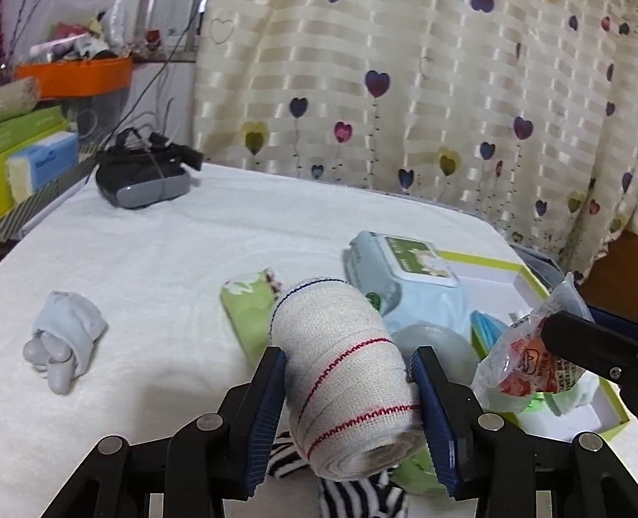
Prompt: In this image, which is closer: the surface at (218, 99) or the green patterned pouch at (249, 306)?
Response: The green patterned pouch at (249, 306)

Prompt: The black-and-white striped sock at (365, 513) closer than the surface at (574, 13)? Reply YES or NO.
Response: YES

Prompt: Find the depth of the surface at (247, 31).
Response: Approximately 55.4 centimeters

